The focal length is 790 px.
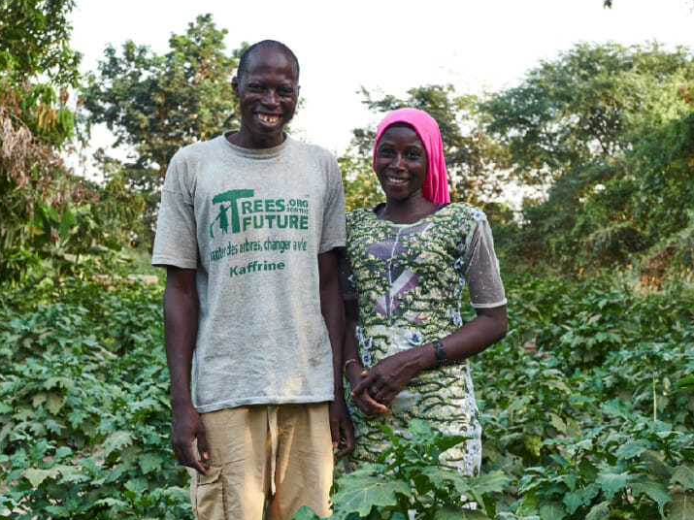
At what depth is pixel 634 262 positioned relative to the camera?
17.8 metres

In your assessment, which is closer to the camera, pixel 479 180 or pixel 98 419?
pixel 98 419

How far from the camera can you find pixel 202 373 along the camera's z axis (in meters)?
2.20

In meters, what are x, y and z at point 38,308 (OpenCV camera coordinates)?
(-3.23, 0.51, 8.10)

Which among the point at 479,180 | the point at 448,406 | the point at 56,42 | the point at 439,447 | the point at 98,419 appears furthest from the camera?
the point at 479,180

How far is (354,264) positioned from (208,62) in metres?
29.7

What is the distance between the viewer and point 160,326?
8.19 metres

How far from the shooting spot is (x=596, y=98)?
29.7 m

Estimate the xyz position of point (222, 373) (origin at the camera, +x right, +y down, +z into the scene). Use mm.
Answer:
(-345, 317, 2182)

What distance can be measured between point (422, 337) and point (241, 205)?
62 cm

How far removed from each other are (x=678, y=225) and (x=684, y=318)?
31.5ft

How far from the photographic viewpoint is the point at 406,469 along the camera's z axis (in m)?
1.63

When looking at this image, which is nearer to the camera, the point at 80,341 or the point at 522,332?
the point at 80,341

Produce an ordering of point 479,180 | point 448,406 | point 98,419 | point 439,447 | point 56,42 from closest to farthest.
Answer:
point 439,447 → point 448,406 → point 98,419 → point 56,42 → point 479,180

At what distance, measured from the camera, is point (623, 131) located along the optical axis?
96.2 feet

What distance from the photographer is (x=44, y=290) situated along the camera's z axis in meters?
11.3

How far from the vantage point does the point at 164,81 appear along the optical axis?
29.1 metres

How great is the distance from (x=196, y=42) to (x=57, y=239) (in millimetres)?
21851

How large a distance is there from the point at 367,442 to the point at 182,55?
96.0 ft

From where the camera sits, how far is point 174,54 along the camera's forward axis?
2960cm

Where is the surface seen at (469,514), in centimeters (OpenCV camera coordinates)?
(25, 52, 164)

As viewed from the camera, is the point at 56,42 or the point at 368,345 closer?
the point at 368,345

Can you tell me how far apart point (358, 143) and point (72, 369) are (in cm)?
3074
